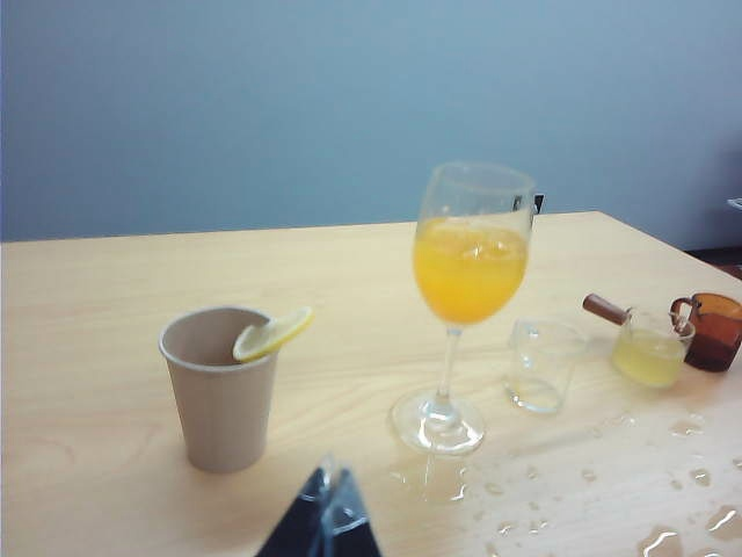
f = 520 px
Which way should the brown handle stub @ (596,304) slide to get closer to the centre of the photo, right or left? Left
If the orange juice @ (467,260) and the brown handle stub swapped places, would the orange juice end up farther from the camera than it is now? Yes
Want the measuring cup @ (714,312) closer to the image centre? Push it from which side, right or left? Right
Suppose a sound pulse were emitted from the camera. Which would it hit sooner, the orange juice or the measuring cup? The orange juice
